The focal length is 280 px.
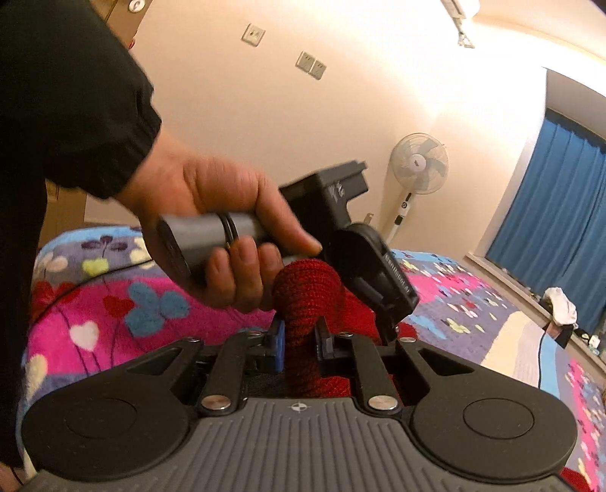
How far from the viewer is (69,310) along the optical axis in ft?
0.658

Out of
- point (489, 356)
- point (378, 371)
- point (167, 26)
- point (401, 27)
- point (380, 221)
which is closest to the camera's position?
point (378, 371)

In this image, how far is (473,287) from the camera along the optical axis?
106.7 cm

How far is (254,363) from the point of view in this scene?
9.0 cm

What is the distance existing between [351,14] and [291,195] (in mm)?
1525

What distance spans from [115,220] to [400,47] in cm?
190.9

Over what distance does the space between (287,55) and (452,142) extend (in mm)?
1515

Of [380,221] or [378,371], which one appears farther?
[380,221]

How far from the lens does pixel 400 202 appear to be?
207.4cm

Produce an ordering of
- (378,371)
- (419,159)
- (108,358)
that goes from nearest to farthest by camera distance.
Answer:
(378,371)
(108,358)
(419,159)

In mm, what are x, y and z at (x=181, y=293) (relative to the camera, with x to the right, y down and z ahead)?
(-137, 46, 306)

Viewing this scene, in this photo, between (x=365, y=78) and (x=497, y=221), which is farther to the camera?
(x=497, y=221)

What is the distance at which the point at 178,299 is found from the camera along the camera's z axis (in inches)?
11.65

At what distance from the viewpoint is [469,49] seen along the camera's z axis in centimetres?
168.1

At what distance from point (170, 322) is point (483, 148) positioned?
2.292 meters

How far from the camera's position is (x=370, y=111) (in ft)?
5.150

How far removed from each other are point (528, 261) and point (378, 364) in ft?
9.016

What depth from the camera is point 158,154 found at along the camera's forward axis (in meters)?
0.164

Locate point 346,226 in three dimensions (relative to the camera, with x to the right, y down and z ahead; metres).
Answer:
(0.037, -0.022, 0.224)

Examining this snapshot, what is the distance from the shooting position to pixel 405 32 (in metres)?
1.325

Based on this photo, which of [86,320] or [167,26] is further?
[167,26]

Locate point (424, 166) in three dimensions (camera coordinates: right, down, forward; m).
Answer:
(0.849, -0.600, 1.757)

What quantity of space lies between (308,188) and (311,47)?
4.311 feet
